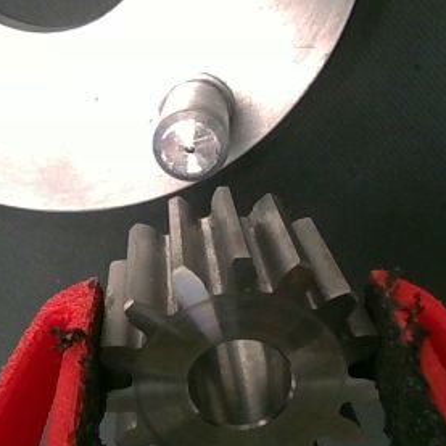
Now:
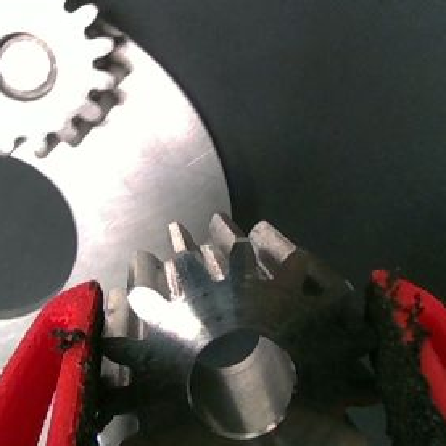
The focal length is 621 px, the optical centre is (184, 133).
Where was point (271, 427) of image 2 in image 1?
moved
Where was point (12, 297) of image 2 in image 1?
[65, 9]
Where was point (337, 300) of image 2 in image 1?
on the gripper
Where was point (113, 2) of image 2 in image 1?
out of view
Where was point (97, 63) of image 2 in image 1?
out of view
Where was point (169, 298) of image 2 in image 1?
moved
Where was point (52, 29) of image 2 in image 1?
out of view
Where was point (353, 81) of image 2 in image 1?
out of view
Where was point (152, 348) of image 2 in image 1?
moved
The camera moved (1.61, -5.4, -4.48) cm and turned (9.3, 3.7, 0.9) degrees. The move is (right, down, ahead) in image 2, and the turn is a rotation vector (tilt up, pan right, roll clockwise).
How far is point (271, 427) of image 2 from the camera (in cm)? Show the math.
In image 1: it moved, so can't triangulate
Depth ≈ 8.8 cm
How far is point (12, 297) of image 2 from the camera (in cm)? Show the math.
In image 1: (65, 9)
Lens distortion: small
Corrected for the turn = (65, 9) rotated by (-9.3, -3.7, -0.9) degrees = (24, 113)
Parallax in y = 113 - 297 = -184 px
Pixels from centre = 113 - 133 = -20 px
Depth = (focal length * move down - pixels from centre * move ahead) / parallax = (621 * (-5.4) - (-20) * (-4.48)) / (-184) = (-3353.4 - 89.6) / (-184) = -3443 / (-184) = 18.7 cm
